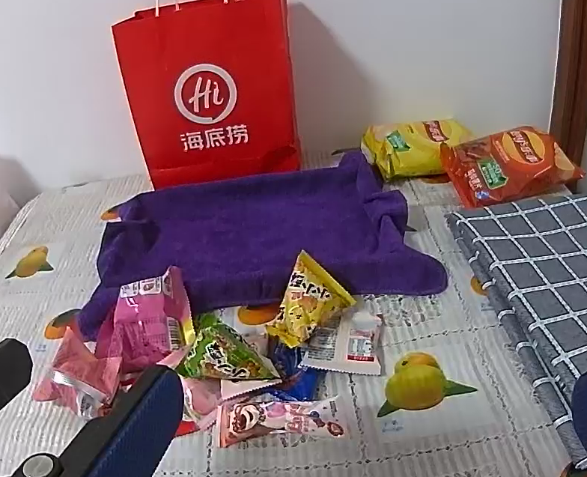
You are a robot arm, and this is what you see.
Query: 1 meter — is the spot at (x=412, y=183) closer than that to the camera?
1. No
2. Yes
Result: 2
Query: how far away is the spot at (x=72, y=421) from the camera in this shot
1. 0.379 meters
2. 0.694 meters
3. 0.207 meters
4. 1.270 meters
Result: 1
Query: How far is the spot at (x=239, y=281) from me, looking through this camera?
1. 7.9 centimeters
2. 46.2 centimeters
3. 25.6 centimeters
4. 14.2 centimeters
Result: 2
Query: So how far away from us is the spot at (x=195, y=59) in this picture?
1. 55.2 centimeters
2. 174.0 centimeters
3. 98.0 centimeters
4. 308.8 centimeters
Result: 1
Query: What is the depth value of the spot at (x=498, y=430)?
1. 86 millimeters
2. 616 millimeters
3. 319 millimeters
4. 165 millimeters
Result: 3
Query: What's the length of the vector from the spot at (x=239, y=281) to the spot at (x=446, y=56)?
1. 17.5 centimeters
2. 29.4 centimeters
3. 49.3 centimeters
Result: 3
